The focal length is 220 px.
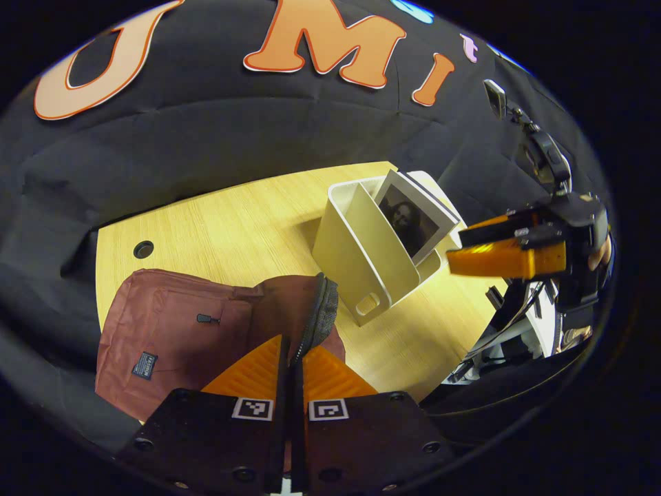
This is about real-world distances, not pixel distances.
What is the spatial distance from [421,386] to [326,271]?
38.8 centimetres

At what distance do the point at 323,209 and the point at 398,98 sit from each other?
1.489ft

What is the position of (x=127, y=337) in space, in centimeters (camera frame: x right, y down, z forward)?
(-28.9, 15.5, 19.4)

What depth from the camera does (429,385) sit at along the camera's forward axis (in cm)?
37.9

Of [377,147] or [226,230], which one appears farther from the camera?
[377,147]

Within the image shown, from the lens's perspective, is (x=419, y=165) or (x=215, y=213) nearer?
(x=215, y=213)

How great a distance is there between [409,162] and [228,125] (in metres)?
0.777

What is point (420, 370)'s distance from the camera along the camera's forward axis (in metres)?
0.400

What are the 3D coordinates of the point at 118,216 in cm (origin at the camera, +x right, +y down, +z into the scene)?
(-55.4, -10.2, 37.7)

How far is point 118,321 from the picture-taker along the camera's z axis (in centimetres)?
19.9

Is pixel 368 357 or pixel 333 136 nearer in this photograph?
pixel 368 357

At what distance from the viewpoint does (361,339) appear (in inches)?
16.32

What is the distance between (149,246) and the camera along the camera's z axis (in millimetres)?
404

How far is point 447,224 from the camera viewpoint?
0.345 meters

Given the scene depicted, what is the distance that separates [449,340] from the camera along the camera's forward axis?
46.8 cm

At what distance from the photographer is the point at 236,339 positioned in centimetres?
28.5

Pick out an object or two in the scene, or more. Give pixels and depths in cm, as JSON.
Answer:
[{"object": "maroon schoolbag", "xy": [169, 331], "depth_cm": 24.1}, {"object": "wooden table", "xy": [245, 227], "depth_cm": 51.8}, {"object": "white bookshelf", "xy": [355, 255], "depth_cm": 36.9}, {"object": "black-and-white portrait cover", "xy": [414, 220], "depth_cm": 40.1}]

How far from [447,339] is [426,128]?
81.5 cm
